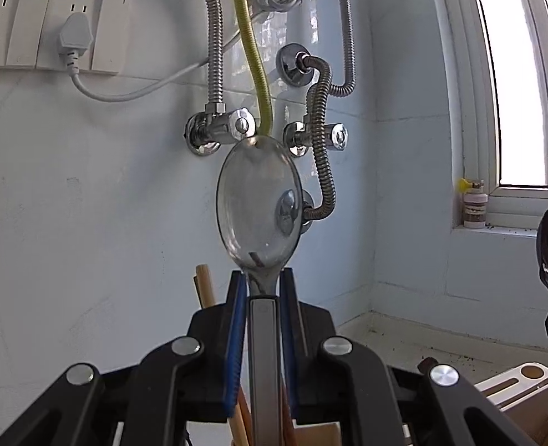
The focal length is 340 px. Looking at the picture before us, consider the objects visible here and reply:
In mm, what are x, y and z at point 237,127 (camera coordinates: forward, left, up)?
(308, 34, 89)

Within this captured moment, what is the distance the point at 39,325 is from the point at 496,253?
0.61m

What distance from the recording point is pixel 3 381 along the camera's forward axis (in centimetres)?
23.0

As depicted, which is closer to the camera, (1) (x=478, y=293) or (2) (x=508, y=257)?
(2) (x=508, y=257)

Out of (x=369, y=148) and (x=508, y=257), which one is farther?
(x=369, y=148)

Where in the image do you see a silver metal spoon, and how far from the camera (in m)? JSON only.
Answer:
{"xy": [259, 199], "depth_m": 0.134}

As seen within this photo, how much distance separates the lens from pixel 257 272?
12.5 centimetres

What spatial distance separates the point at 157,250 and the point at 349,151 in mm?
350

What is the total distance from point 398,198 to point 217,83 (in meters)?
0.39

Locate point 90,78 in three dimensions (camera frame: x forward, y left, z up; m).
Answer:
(0.267, 0.174, 0.134)

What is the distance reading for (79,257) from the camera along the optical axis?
0.938ft

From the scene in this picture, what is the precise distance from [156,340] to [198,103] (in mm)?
267

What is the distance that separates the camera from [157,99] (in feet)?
1.05

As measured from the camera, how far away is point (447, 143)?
0.50m

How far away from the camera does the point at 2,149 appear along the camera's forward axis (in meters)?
0.22

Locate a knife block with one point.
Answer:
[520, 389]

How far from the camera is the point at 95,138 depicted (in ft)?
0.93

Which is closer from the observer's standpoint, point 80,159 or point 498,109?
point 80,159

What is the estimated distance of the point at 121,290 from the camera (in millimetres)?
319
